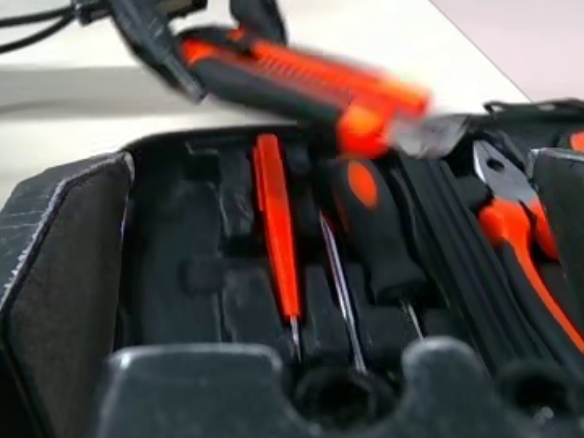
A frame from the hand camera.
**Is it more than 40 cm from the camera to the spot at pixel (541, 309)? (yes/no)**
no

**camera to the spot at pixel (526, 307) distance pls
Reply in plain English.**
Along the camera's viewing axis, the spot at pixel (526, 307) is 23.9 cm out.

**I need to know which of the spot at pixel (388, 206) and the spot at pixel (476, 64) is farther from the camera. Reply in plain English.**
Checking the spot at pixel (388, 206) against the spot at pixel (476, 64), the farther from the camera turns out to be the spot at pixel (476, 64).

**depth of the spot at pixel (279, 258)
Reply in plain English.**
The photo places the spot at pixel (279, 258) at a depth of 25.7 cm.

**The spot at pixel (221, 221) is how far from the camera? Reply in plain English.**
Looking through the camera, the spot at pixel (221, 221) is about 28.3 cm away.

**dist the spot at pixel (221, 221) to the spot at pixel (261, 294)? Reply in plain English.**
Going straight from the spot at pixel (221, 221) to the spot at pixel (261, 294) covers 4.8 cm.

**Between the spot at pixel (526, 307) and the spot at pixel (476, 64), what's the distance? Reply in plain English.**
The distance separating the spot at pixel (526, 307) and the spot at pixel (476, 64) is roughly 26.6 cm.

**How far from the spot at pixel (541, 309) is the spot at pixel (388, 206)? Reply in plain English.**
The vector from the spot at pixel (388, 206) to the spot at pixel (541, 309) has a length of 7.6 cm.

